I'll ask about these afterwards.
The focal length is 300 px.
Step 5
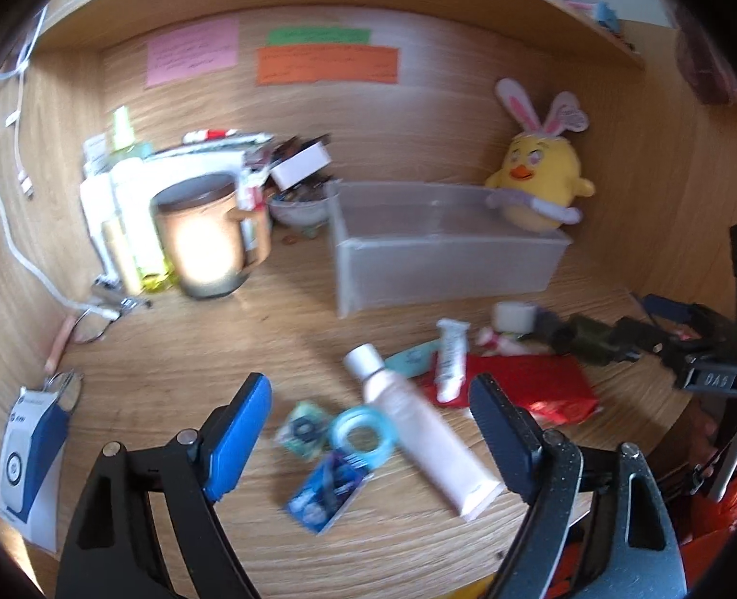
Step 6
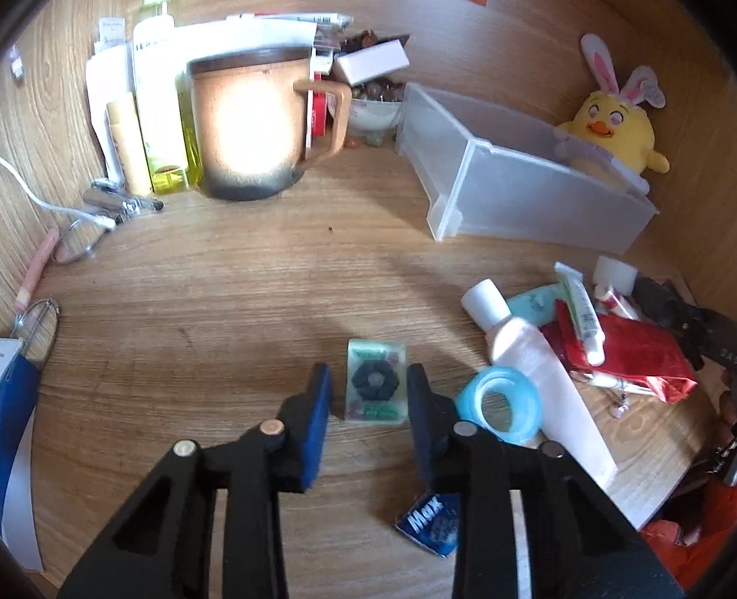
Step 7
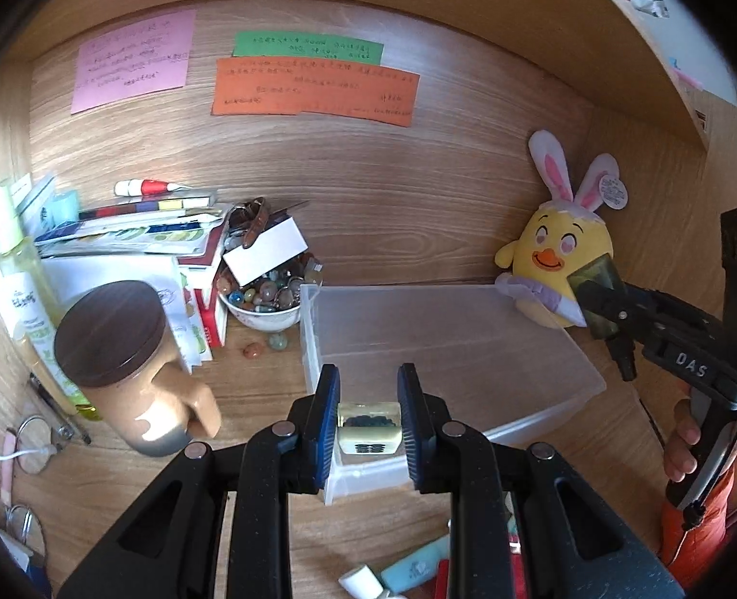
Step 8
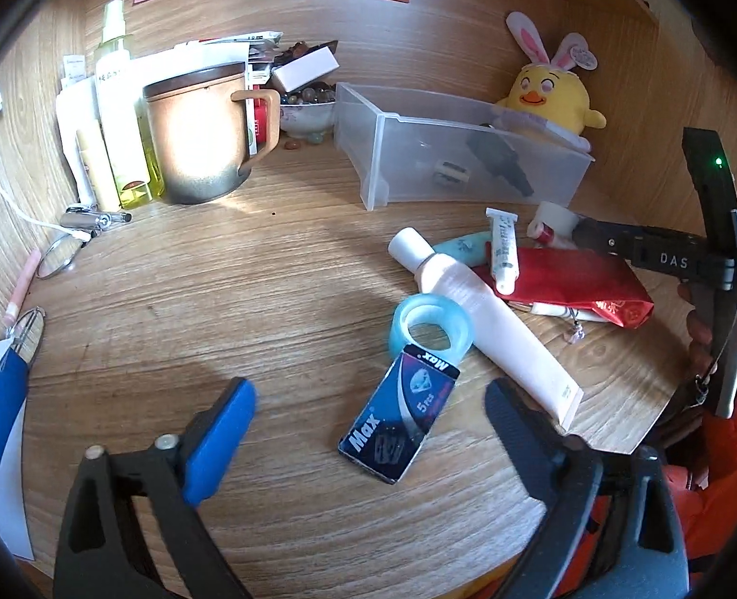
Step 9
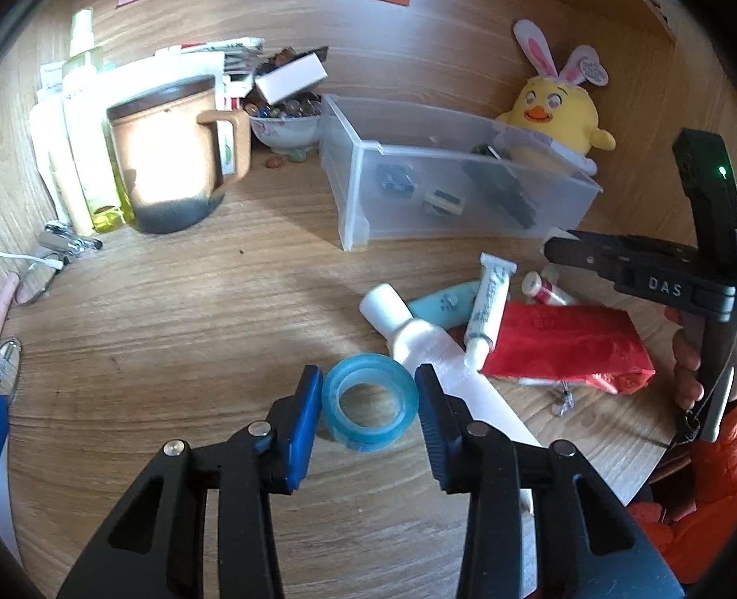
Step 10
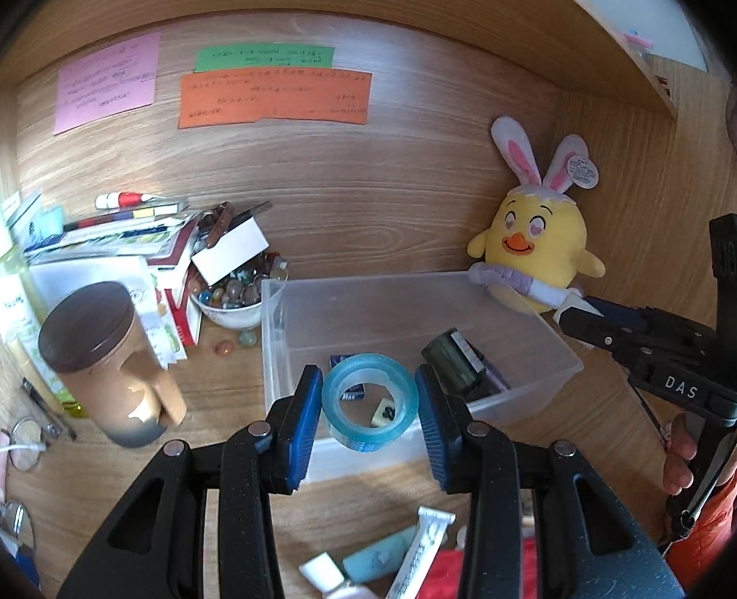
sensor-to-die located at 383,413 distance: 8.8 in
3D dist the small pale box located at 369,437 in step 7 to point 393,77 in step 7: 12.5 in
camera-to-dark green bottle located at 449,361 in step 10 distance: 9.7 in
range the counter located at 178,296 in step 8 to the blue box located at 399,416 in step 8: 5.6 in
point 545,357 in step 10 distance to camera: 9.9 in
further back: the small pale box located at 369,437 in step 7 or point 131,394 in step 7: Point 131,394 in step 7
